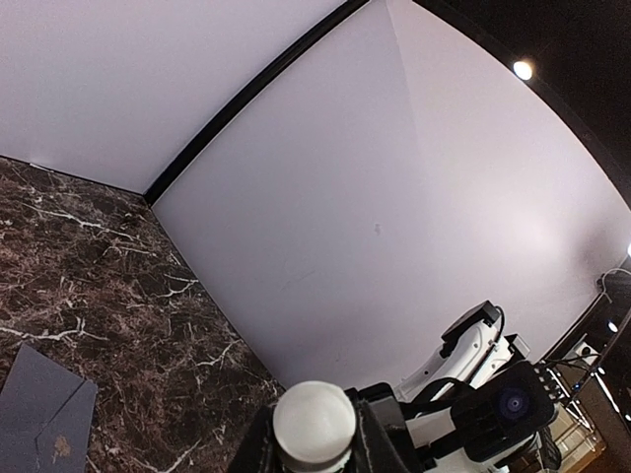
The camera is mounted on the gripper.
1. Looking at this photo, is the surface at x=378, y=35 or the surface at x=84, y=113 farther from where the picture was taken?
The surface at x=378, y=35
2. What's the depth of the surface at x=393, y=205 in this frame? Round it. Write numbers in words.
Thirty inches
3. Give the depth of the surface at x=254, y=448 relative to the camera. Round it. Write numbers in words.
Three inches
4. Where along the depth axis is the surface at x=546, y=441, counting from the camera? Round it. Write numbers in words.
Twenty inches
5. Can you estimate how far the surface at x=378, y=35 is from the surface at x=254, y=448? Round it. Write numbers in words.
Thirty-eight inches
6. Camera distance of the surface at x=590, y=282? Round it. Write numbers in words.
Twenty-four inches
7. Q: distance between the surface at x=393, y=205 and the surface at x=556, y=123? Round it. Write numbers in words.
Nineteen inches
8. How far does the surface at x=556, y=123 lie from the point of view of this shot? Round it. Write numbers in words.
Twenty-six inches
